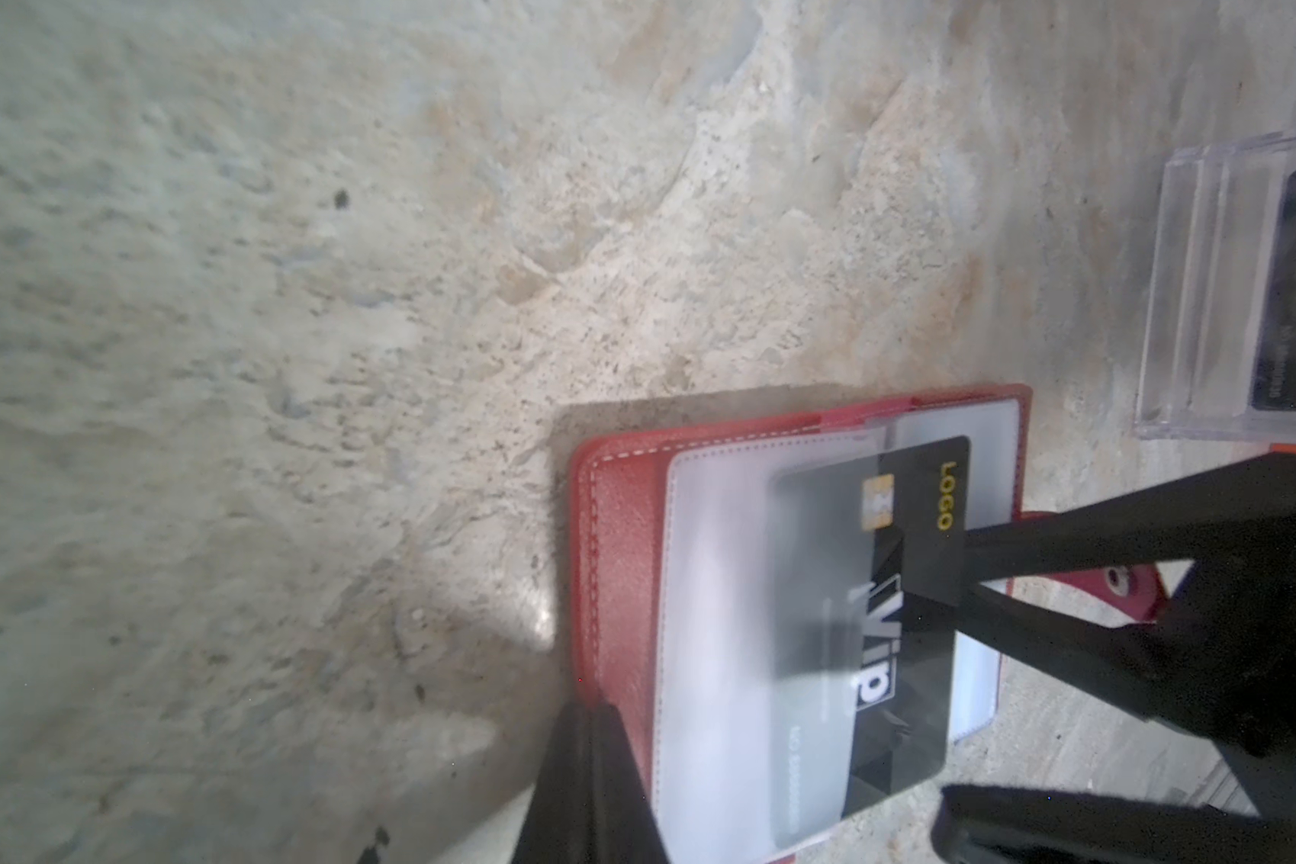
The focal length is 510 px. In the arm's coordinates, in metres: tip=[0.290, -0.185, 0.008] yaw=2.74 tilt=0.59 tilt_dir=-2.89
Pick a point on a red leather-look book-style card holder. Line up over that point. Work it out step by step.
Red leather-look book-style card holder: at (618, 567)
Spot straight below the gripper: (580, 727)
Offset right in the picture ≈ 0.005 m
Offset up in the picture ≈ 0.028 m
Picture right, in the arm's axes = (cos(yaw), sin(yaw)) = (cos(2.74), sin(2.74)) = (-0.920, 0.391)
Picture up, in the arm's axes = (-sin(yaw), cos(yaw)) = (-0.391, -0.920)
Move = offset right × picture right + offset up × picture up = 0.005 × (-0.920, 0.391) + 0.028 × (-0.391, -0.920) = (-0.016, -0.024) m
Target = tip + move = (0.290, -0.185) + (-0.016, -0.024) = (0.274, -0.209) m
Length of the move = √((-0.016)² + (-0.024)²) = 0.029 m
Lined up before moving (within 0.02 m)? 0.029 ≥ 0.02, so no
